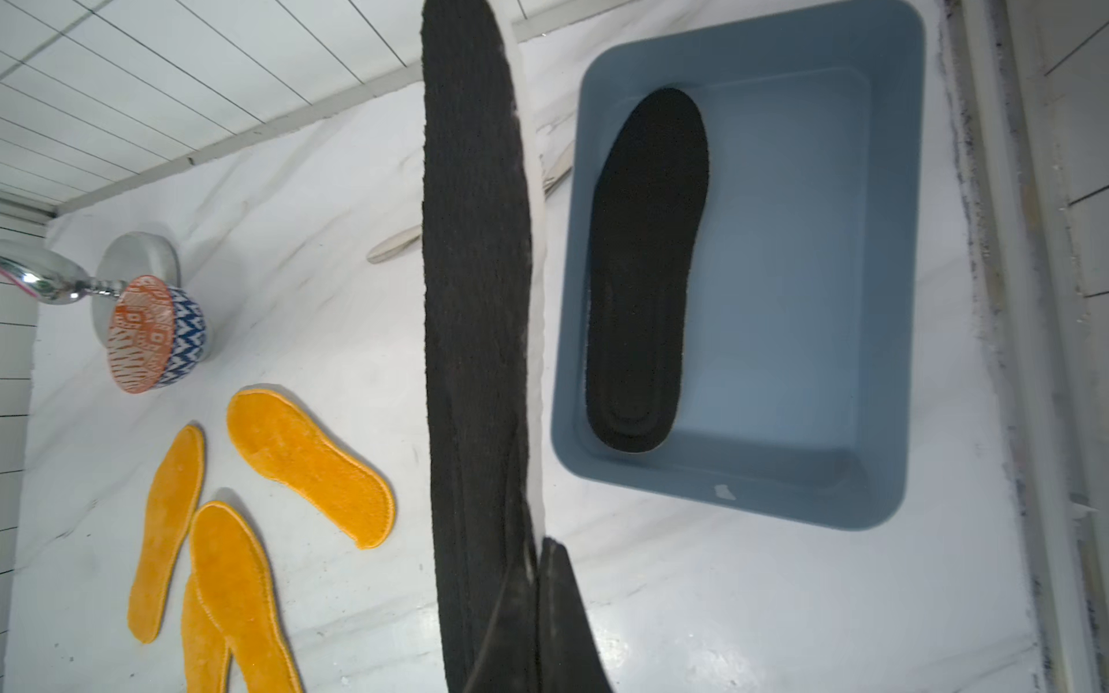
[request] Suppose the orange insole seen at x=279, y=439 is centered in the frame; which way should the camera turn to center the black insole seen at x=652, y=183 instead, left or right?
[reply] right
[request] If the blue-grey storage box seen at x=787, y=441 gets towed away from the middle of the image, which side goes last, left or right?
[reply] left
